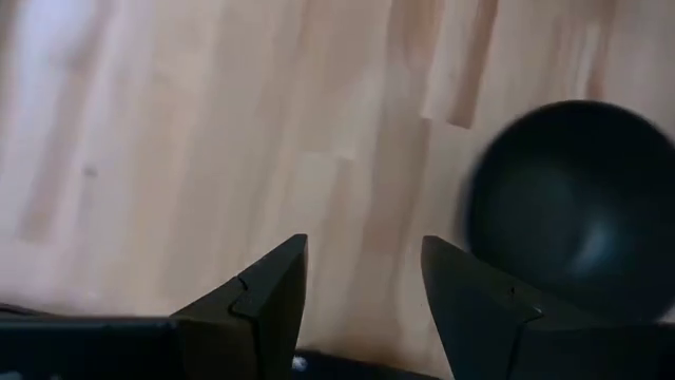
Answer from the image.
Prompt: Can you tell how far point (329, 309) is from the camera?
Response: 27 centimeters from the camera.

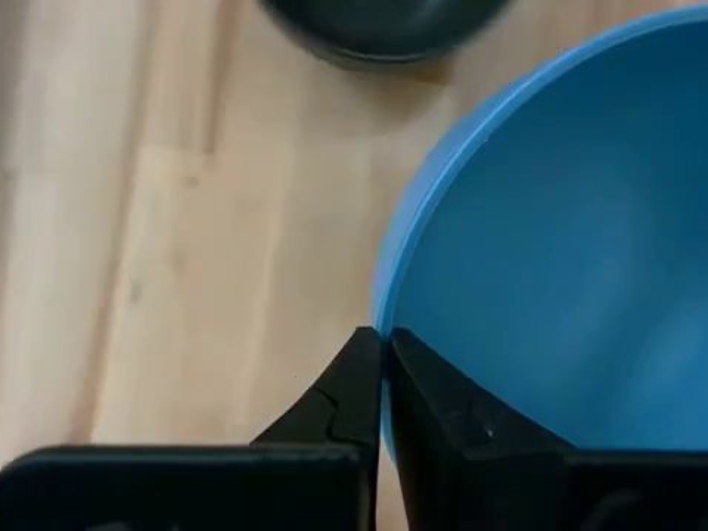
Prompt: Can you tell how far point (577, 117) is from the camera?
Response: 13 centimeters from the camera.

